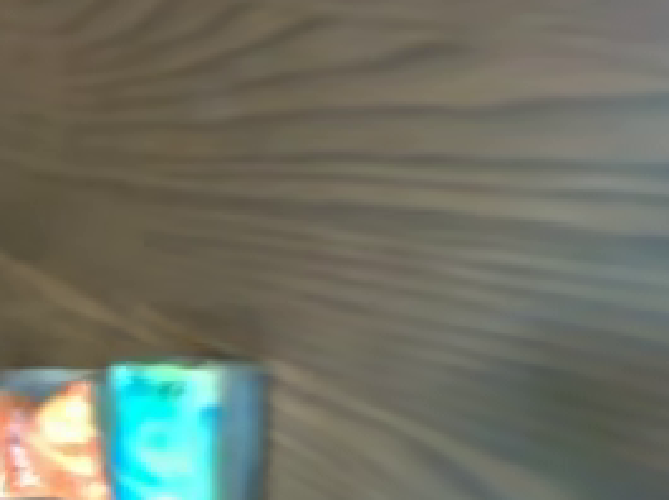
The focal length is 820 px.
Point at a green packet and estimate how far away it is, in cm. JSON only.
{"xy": [183, 422], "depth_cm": 27.8}
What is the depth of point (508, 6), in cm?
24.4
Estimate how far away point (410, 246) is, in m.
0.27
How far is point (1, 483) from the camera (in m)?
0.33
